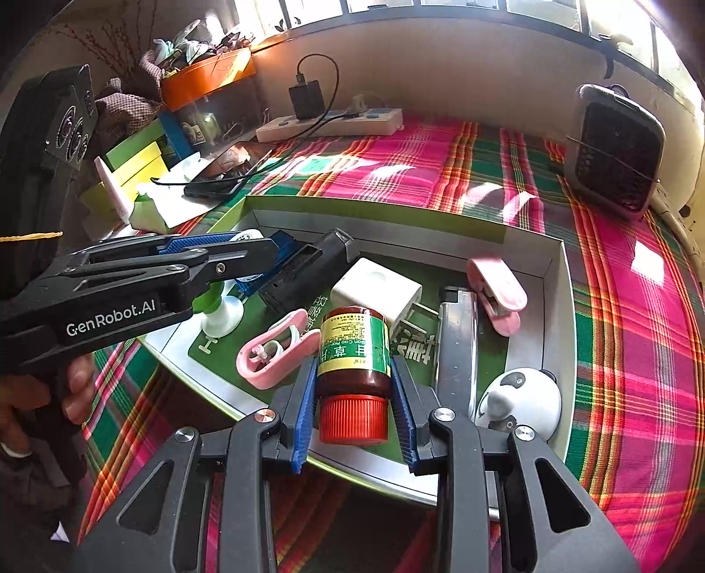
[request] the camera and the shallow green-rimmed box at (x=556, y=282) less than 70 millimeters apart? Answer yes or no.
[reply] no
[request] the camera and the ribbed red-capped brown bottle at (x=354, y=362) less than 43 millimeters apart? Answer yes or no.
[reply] no
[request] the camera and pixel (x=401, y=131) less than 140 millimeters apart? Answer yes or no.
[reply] no
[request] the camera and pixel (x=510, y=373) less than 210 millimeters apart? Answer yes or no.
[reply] yes
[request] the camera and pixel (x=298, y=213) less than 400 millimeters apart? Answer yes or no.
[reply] yes
